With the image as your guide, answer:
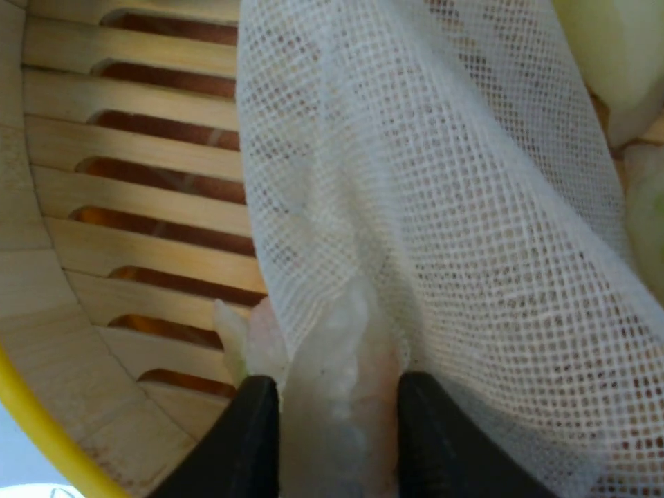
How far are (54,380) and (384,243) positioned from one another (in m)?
0.086

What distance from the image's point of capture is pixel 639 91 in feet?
0.449

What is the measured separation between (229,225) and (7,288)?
5.6 centimetres

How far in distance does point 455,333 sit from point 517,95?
0.177 ft

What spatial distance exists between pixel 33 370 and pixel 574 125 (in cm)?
13.3

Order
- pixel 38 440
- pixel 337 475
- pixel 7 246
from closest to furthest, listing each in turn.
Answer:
1. pixel 337 475
2. pixel 38 440
3. pixel 7 246

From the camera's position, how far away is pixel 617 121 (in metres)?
0.143

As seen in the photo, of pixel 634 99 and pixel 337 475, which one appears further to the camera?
pixel 634 99

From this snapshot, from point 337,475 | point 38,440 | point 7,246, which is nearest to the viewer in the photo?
point 337,475

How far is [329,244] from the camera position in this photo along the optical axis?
128mm

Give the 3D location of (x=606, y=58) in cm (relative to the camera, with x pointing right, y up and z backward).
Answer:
(5.9, 4.1, -13.7)

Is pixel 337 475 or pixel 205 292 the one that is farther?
pixel 205 292

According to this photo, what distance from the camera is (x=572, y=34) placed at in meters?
0.140

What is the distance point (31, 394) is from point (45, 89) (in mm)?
87

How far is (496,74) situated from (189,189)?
86 millimetres

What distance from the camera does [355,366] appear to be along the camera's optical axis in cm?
10.3

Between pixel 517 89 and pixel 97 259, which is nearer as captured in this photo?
pixel 517 89

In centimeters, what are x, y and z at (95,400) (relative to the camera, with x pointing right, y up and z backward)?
(-5.9, -3.8, -15.4)

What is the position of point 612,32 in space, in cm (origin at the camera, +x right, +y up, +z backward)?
(5.9, 4.5, -13.5)

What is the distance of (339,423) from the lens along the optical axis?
0.101 meters

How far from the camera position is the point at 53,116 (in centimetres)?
17.5

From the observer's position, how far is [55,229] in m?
0.175

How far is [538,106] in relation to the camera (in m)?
0.136
